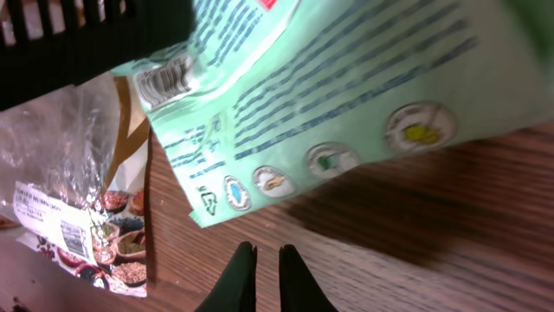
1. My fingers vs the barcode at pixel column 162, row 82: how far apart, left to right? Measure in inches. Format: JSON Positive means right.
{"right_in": -1.5}
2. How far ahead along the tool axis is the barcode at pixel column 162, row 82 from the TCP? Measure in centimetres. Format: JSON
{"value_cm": 2.2}
